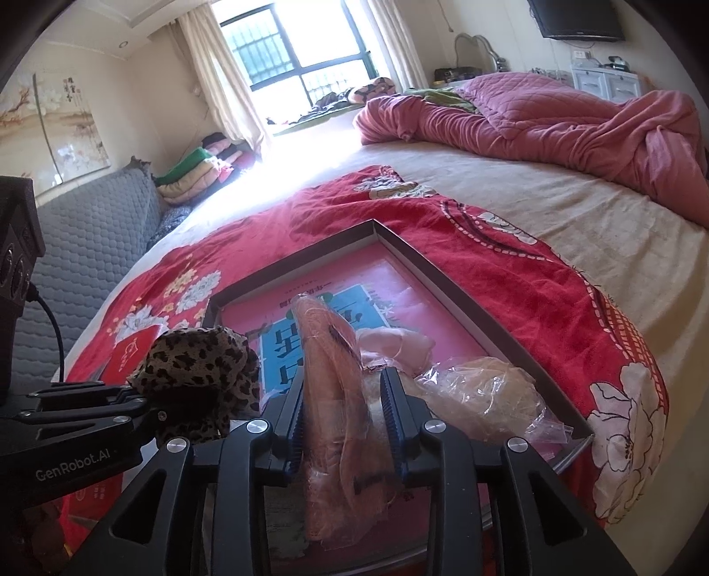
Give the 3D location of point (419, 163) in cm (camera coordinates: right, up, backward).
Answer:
(16.6, 33.2, -57.4)

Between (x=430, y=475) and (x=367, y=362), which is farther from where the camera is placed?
(x=367, y=362)

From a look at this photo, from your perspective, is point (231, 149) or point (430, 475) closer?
point (430, 475)

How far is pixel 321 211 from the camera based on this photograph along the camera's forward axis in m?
0.427

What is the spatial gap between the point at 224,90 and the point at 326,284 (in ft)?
8.895

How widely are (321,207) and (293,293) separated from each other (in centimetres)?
23.2

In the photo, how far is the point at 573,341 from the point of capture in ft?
0.454

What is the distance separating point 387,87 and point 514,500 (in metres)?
3.244

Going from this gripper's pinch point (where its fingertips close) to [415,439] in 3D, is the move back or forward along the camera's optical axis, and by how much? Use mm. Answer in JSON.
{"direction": "back", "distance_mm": 56}

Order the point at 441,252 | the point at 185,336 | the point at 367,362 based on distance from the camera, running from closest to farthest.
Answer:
the point at 185,336, the point at 367,362, the point at 441,252

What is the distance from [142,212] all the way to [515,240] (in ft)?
5.811

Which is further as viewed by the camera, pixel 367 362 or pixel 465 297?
pixel 465 297

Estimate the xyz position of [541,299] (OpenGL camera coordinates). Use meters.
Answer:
(0.146, 0.003, -0.171)

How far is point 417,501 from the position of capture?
0.366 ft

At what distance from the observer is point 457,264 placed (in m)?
0.238

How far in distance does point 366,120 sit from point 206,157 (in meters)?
1.290

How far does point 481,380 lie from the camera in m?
0.105

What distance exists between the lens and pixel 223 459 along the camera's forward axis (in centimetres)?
6.0

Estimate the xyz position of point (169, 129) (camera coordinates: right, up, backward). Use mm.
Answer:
(-1815, 1758, -1901)

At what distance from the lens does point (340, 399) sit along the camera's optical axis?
0.087 metres

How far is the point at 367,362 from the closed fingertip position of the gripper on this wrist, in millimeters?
26

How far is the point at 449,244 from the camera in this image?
10.64 inches

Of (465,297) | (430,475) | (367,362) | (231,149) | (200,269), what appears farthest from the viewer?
(231,149)

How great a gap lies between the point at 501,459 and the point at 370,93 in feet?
10.344

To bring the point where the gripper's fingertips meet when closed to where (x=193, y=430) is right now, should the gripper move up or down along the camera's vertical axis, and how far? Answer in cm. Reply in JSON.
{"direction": "down", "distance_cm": 2.7}

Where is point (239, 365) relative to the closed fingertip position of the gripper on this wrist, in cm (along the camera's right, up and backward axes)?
(-5.8, 0.4, -0.2)

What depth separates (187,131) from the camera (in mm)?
1974
